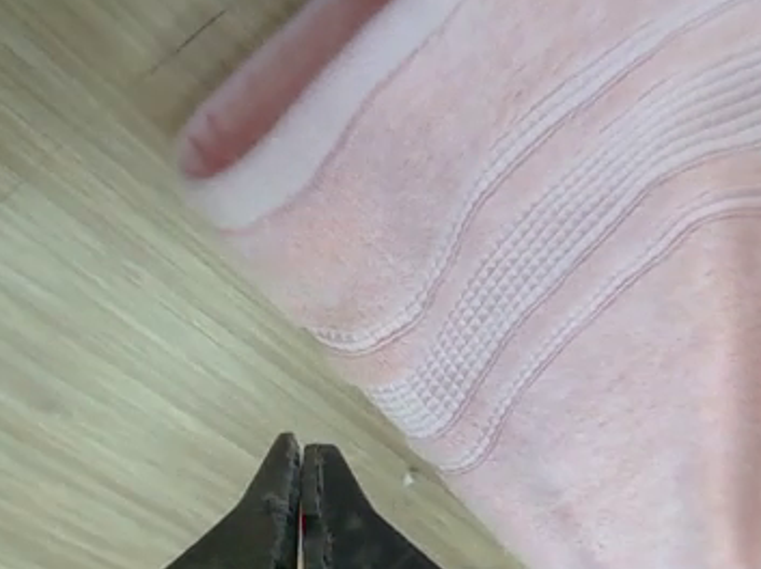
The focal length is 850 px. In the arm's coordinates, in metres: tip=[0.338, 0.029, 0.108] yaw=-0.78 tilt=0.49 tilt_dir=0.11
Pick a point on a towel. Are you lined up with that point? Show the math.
Towel: pixel (555, 171)
Spot straight below the gripper: (193, 252)
Error right in the picture: about 0.106 m
Error up in the picture: about 0.015 m
Picture right, in the arm's axes = (cos(yaw), sin(yaw)) = (cos(-0.78), sin(-0.78)) = (0.711, -0.703)
Picture up, in the arm's axes = (-sin(yaw), cos(yaw)) = (0.703, 0.711)
Move = error right * picture right + error up * picture up = 0.106 * (0.711, -0.703) + 0.015 * (0.703, 0.711) = (0.086, -0.064) m
Goal = tip + move = (0.338, 0.029) + (0.086, -0.064) = (0.424, -0.035) m
Length of the move = sqrt(0.086^2 + (-0.064)^2) = 0.107 m
Lined up (within 0.02 m)? 0.107 >= 0.02, so no
